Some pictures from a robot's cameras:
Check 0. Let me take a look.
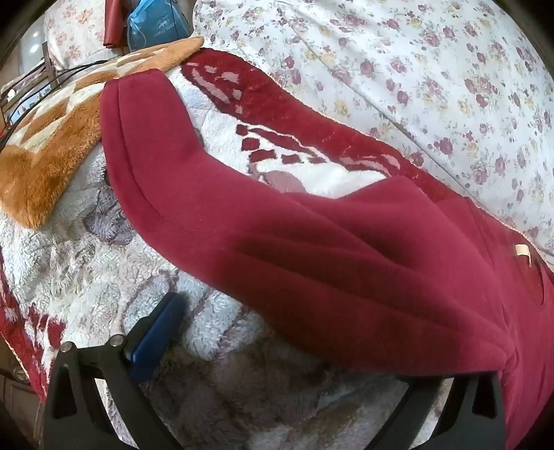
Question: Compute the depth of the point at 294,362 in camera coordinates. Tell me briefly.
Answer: Looks like 0.073m.

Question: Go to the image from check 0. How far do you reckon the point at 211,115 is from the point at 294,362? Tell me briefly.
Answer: Looks like 0.250m.

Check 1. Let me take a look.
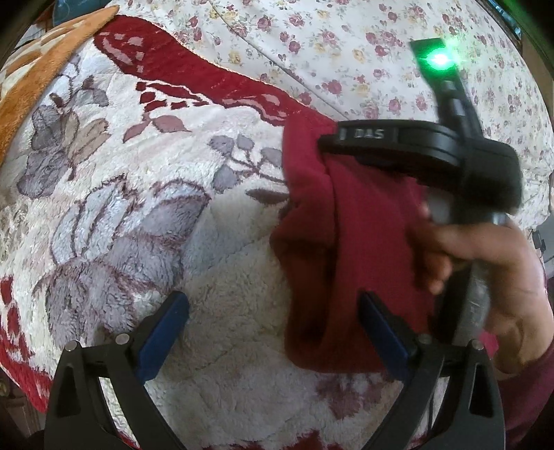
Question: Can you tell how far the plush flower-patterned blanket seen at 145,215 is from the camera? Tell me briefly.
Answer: Looks like 0.113m.

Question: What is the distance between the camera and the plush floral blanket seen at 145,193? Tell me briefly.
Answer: Depth: 0.127m.

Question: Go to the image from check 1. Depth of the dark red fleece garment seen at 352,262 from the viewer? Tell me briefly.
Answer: The camera is 0.114m from the dark red fleece garment seen at 352,262.

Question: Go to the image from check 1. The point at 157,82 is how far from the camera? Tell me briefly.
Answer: 0.211m or so.

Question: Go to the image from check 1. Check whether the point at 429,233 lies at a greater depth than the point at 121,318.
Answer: Yes

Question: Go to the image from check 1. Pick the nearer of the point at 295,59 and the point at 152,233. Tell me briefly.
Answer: Looks like the point at 152,233.

